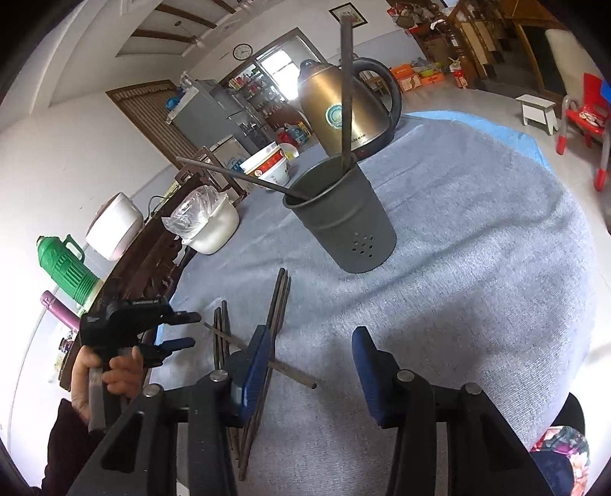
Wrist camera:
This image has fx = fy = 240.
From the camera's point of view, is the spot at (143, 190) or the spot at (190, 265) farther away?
spot at (143, 190)

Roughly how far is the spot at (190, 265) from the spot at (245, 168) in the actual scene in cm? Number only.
33.7

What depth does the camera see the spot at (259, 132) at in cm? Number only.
287.9

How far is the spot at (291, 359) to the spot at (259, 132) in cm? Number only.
341.7

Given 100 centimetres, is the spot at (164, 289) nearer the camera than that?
yes

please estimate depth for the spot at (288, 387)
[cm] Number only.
20.0

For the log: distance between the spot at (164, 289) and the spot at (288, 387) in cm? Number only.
60.7

